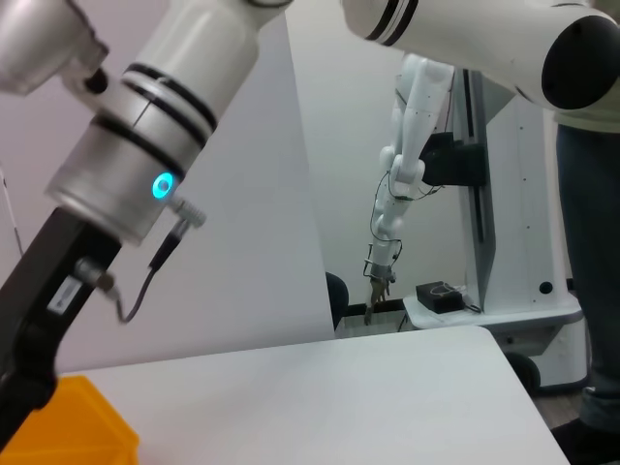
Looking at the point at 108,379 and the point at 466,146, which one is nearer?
the point at 108,379

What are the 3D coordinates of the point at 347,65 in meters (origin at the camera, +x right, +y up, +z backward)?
(0.181, 0.696, -2.426)

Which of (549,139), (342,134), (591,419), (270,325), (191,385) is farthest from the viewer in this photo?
(342,134)

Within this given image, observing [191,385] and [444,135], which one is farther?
[444,135]

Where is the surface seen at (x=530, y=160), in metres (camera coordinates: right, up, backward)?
(0.731, 0.241, -1.913)

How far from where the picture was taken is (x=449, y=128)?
6.645ft

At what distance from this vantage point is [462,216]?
6.805ft

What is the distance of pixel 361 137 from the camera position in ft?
8.17

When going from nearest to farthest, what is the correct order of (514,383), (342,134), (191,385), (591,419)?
1. (514,383)
2. (191,385)
3. (591,419)
4. (342,134)

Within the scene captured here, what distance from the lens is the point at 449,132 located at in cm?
196.6

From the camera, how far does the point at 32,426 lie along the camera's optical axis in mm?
491

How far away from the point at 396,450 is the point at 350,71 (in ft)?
6.89

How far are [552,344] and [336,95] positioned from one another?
1.27 metres

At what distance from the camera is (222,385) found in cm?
70.4

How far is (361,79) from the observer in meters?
2.44

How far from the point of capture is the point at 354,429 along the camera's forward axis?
0.56 meters

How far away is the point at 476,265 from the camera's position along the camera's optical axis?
204.4 cm

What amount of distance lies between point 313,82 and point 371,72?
0.24 metres

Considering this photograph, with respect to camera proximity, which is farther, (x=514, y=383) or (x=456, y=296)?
(x=456, y=296)

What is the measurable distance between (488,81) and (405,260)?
3.312 feet

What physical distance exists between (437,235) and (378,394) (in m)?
2.08

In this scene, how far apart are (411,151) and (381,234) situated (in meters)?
0.29

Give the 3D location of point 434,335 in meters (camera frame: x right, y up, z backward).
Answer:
(0.165, -0.127, -0.743)
